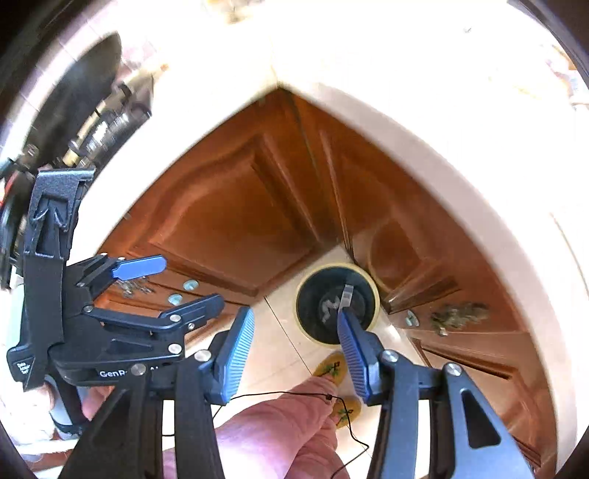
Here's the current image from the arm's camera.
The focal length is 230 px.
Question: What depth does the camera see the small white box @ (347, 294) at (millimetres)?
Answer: 743 millimetres

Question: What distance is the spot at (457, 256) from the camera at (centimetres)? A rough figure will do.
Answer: 15 centimetres

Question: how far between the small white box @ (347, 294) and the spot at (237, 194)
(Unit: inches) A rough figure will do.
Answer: 21 inches

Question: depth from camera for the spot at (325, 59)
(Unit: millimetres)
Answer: 152 millimetres

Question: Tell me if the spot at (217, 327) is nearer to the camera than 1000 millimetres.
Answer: yes

